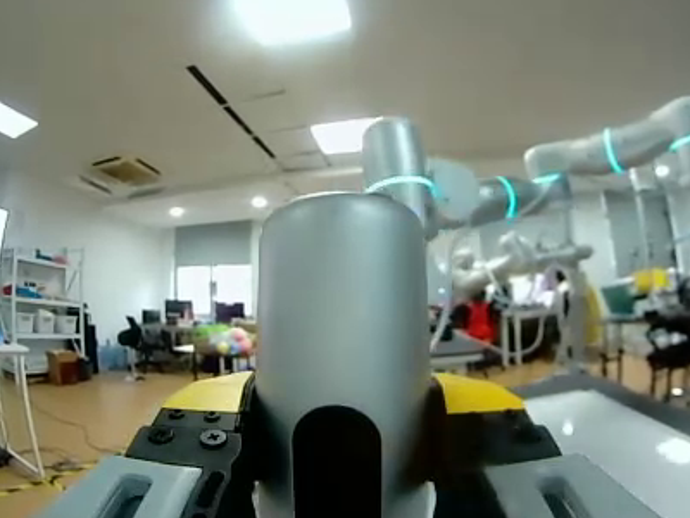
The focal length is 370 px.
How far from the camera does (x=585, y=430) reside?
426 millimetres

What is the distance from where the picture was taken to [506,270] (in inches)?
62.95

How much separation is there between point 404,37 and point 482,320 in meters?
3.268

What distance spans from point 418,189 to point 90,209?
5.439m

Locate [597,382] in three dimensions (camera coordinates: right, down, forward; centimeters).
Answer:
(56.9, 30.0, 65.6)

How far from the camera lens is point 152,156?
3.454m

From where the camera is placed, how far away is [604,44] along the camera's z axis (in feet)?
6.144

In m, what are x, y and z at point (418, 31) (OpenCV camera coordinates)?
(0.479, -1.464, 2.012)

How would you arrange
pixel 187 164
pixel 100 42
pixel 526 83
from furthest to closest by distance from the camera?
pixel 187 164
pixel 526 83
pixel 100 42

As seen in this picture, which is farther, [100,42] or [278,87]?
[278,87]

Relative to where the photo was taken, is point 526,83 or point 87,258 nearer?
point 526,83

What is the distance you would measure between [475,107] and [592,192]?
3.114 m

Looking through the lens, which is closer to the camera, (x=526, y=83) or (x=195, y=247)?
(x=526, y=83)

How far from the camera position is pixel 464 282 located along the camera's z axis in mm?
1698

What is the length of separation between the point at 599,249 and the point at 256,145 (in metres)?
4.937

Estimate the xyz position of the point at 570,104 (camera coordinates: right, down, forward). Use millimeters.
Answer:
(2161, -1419, 2780)

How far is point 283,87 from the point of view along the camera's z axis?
256.8 centimetres

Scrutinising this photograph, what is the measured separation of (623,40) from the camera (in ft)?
5.818

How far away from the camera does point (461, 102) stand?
288.5 cm

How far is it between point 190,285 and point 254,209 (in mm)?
1699

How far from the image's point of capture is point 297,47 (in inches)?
83.34

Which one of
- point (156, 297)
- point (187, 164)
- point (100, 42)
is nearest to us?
point (100, 42)

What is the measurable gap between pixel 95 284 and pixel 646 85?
7050 millimetres
